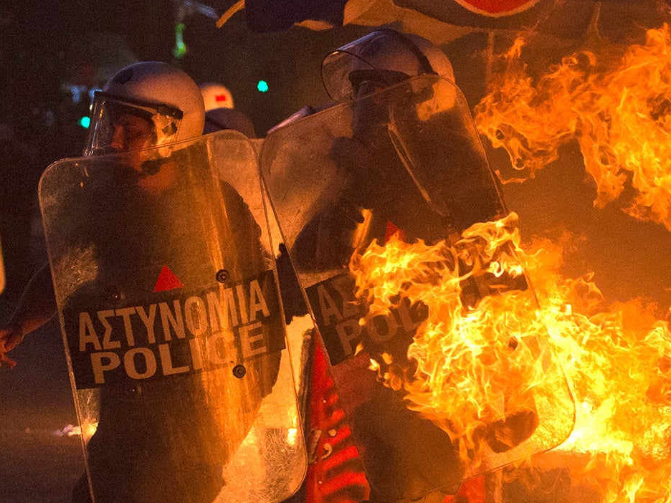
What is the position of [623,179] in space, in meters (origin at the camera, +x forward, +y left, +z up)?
(6.11, -0.95, 0.24)

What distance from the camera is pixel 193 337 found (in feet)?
16.5

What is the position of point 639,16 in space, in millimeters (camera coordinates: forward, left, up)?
(10141, -1667, 1296)

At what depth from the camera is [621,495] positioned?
544 cm

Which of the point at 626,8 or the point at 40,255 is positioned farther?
the point at 40,255

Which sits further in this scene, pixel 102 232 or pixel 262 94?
pixel 262 94

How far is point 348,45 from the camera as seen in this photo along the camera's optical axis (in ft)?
17.9

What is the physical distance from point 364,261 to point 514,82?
1.51 m

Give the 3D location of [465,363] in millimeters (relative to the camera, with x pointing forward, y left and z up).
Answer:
(5114, -363, -314)

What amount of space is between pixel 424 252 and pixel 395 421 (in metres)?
0.49

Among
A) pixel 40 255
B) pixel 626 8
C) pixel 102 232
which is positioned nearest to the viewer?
pixel 102 232

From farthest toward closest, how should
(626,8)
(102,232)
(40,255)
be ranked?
(40,255) > (626,8) > (102,232)

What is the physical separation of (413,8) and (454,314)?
4.17 m

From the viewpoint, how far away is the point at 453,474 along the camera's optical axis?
5268 millimetres

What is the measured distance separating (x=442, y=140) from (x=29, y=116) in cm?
3560

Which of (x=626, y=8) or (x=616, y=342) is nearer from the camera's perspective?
(x=616, y=342)

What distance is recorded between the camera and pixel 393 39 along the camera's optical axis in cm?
536

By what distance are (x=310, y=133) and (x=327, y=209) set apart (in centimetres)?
23

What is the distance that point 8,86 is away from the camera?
1803 inches

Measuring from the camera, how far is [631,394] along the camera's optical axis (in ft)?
17.5

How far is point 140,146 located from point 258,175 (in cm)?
47

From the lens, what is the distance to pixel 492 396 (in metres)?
5.21

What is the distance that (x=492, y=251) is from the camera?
5140 mm
